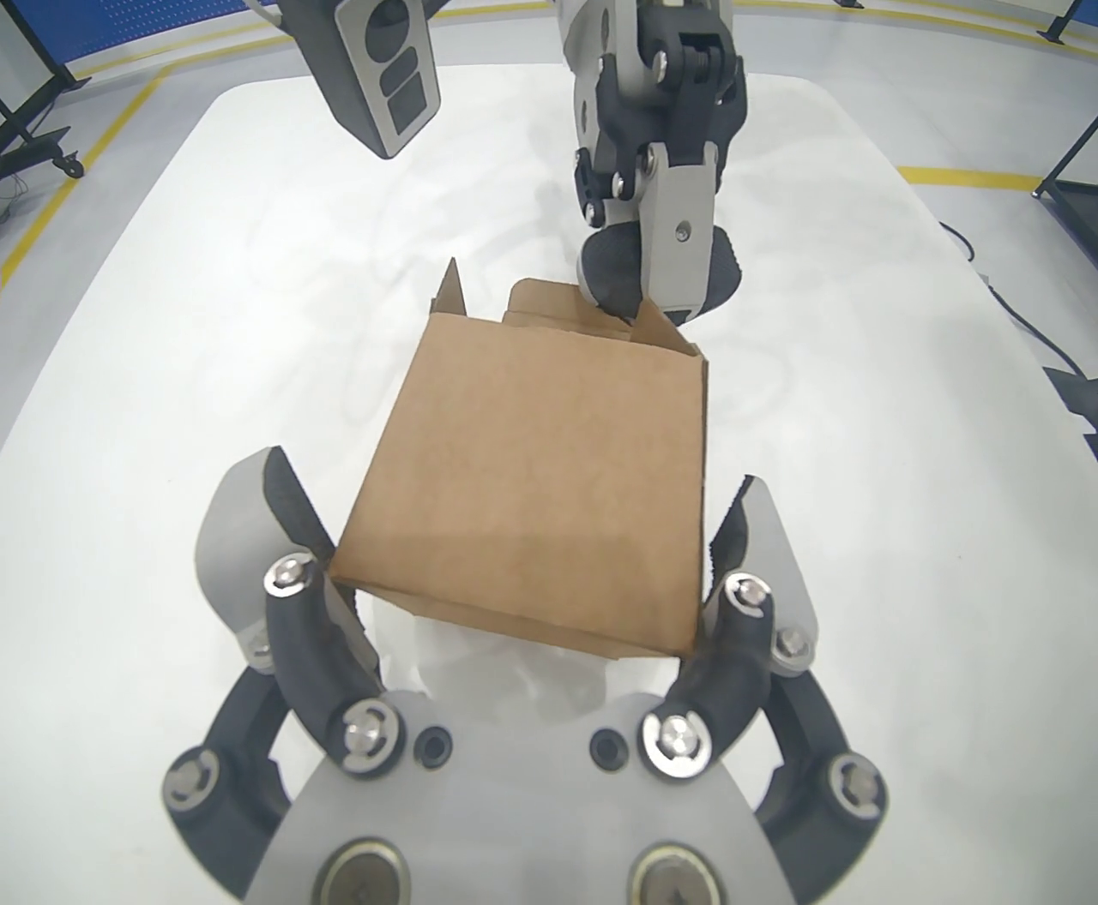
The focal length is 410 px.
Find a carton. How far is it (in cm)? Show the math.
Pixel: (532, 491)
Edge pixels: (386, 426), (702, 495)
Span in pixels = sqrt((702 - 386)^2 + (495 - 426)^2) = 323 px
Real span ≈ 7.9 cm
Distance = focal length * real span / span in pixels = 410 * 7.9 / 323 = 10.0 cm
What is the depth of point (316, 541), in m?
0.09
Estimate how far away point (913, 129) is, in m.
1.36
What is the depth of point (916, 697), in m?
0.14
